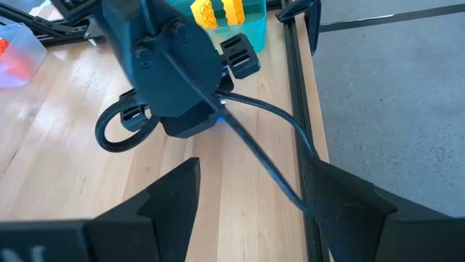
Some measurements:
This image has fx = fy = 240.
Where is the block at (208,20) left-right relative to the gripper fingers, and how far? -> Something like 0.049 metres to the left.
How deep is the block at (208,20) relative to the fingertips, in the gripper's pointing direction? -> 0.336 metres.
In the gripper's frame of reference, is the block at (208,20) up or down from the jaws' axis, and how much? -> The gripper should go 0.090 metres up.
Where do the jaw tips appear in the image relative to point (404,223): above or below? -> In the image, the jaw tips are above point (404,223).
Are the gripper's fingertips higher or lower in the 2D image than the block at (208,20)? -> The gripper's fingertips are lower in the 2D image.
